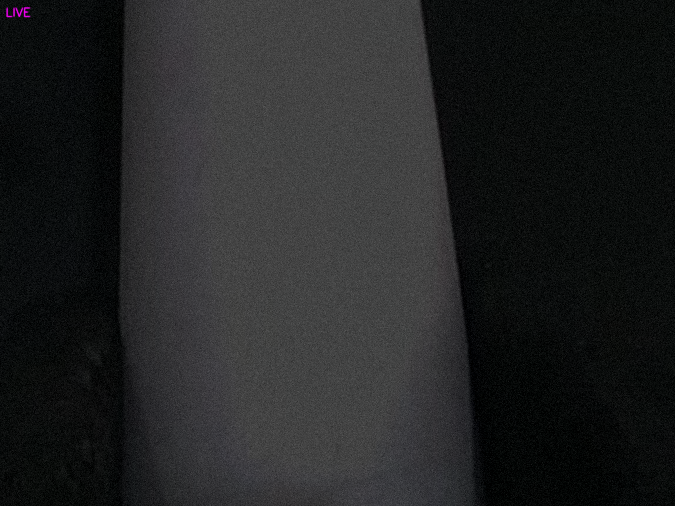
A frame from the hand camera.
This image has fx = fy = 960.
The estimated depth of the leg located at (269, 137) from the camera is 9.3 cm.
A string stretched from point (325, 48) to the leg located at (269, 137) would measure 1.3 cm.
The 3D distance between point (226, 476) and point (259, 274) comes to 1.8 cm.
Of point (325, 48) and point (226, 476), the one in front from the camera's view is point (226, 476).
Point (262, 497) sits 7.7 cm from the camera.
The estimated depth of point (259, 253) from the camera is 8.7 cm.
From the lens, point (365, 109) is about 9.7 cm away.
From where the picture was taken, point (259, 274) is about 8.6 cm away.
